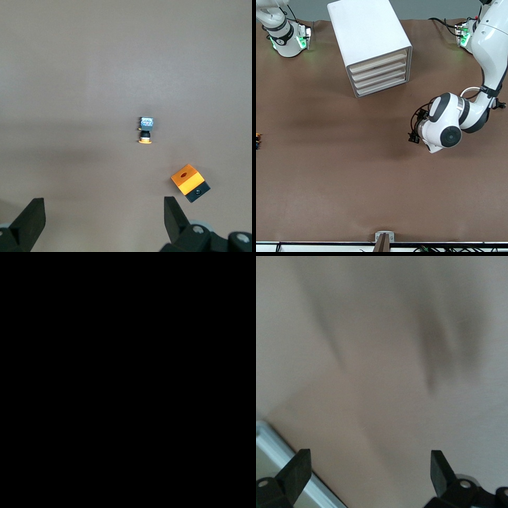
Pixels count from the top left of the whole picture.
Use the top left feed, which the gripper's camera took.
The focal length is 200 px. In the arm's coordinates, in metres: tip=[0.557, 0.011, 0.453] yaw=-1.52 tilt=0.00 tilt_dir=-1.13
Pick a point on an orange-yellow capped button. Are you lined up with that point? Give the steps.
Orange-yellow capped button: pixel (145, 131)
Where the gripper would land: (112, 129)
Error right in the picture: about 0.098 m
Error up in the picture: about -0.005 m
Picture right, in the arm's axes = (cos(yaw), sin(yaw)) = (cos(-1.52), sin(-1.52)) = (0.051, -0.999)
Picture up, in the arm's axes = (-sin(yaw), cos(yaw)) = (0.999, 0.051)
Move = error right * picture right + error up * picture up = 0.098 * (0.051, -0.999) + (-0.005) * (0.999, 0.051) = (0.000, -0.098) m
Target = tip + move = (0.557, 0.011) + (0.000, -0.098) = (0.557, -0.087) m
Length of the move = sqrt(0.000^2 + (-0.098)^2) = 0.098 m
Lined up (within 0.02 m)? 0.098 >= 0.02, so no
